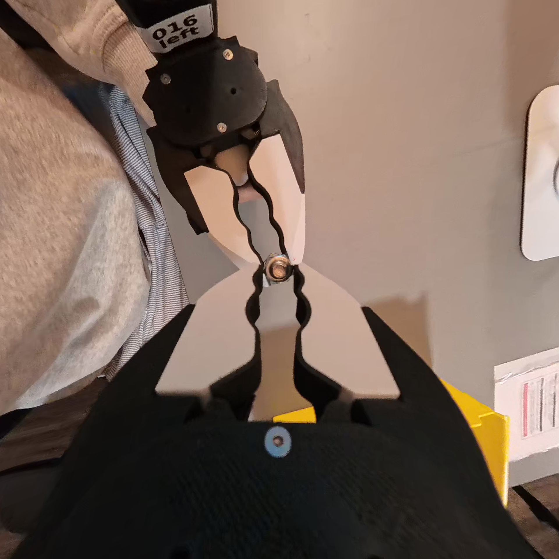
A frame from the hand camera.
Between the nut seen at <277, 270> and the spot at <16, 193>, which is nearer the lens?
nut seen at <277, 270>
